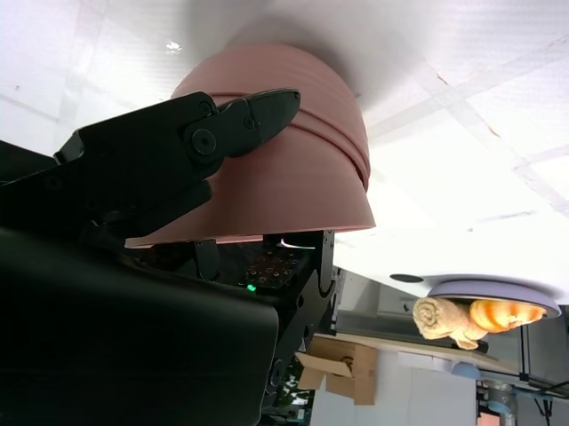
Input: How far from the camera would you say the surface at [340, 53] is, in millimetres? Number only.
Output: 193
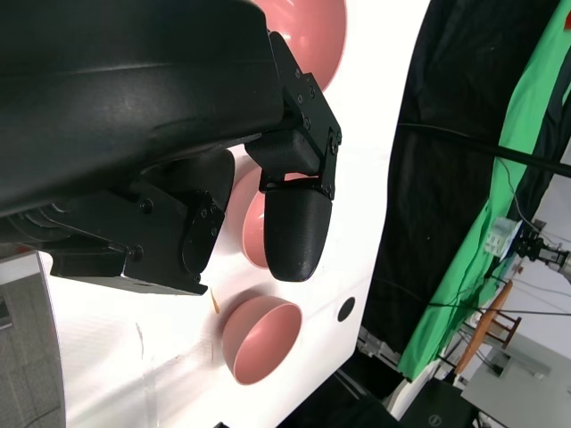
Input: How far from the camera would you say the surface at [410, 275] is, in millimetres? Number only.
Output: 1036
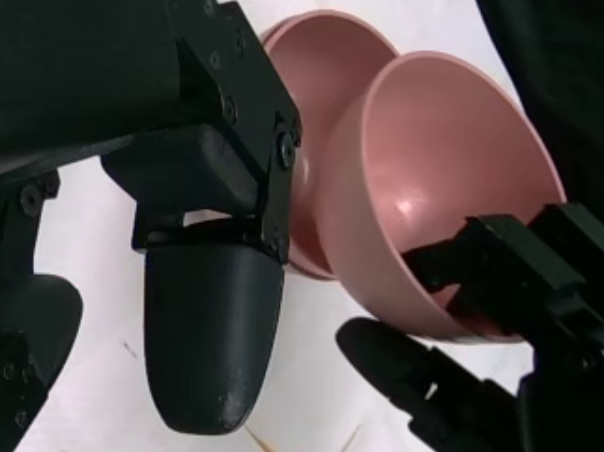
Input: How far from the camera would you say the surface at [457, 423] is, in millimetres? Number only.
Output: 283
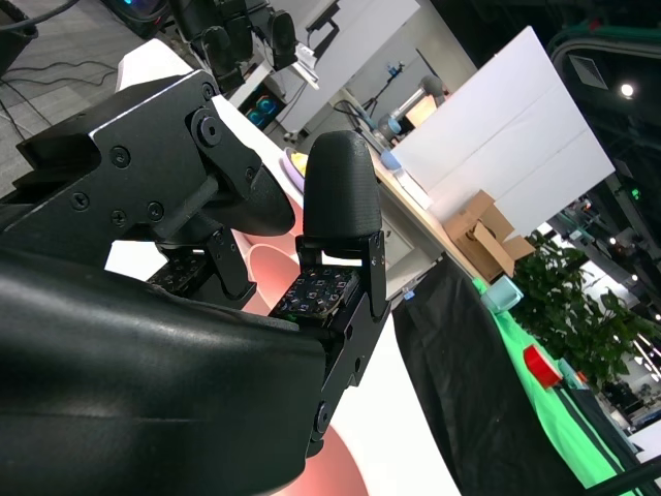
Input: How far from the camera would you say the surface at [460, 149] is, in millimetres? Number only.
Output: 2208
